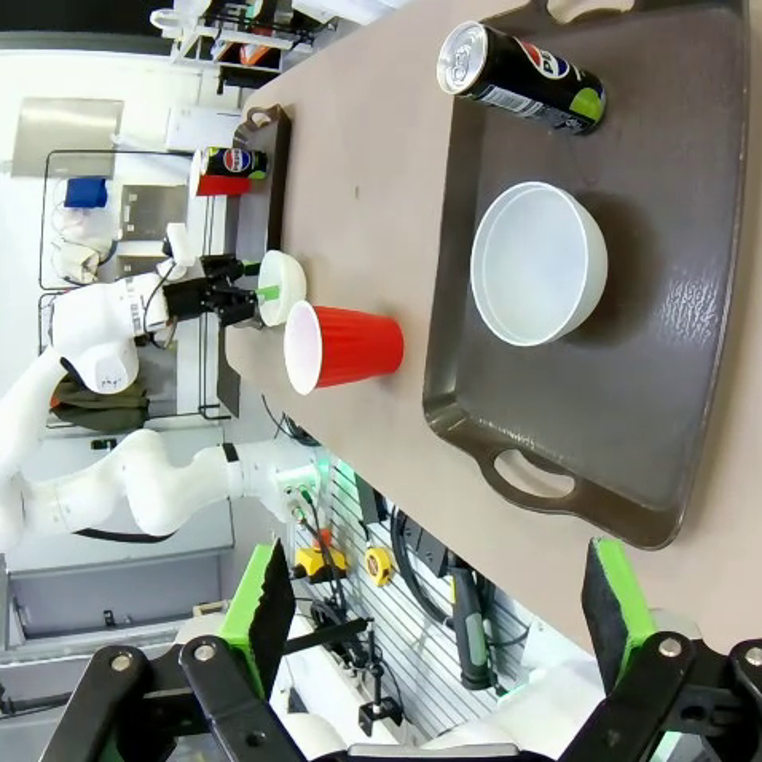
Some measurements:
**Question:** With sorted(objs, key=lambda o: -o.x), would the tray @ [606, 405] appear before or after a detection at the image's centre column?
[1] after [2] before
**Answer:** [2] before

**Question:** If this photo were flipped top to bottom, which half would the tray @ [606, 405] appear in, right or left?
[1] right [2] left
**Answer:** [1] right

